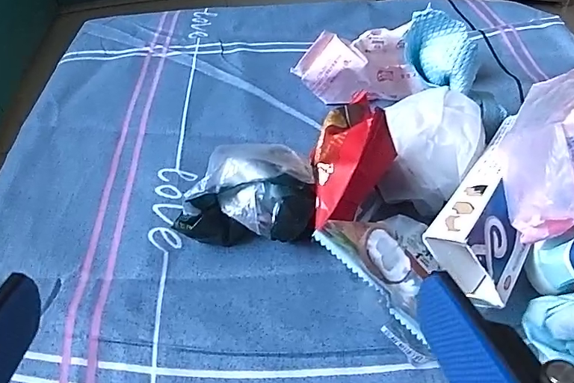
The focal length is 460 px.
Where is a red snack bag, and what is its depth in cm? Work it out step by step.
Position in the image: (356, 150)
Edges: (315, 205), (380, 108)
Size in the image = √((380 − 315)² + (205 − 108)²) = 117 px
Actual size ≈ 5.6 cm
Distance = focal length × actual size ÷ size in the image = 460 × 5.6 ÷ 117 = 22.0 cm
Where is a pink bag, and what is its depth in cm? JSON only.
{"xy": [567, 137], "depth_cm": 15.3}
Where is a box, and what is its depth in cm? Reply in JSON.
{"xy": [471, 239], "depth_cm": 17.6}
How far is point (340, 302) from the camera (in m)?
0.221
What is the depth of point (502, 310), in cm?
20.3
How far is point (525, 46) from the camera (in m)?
0.374
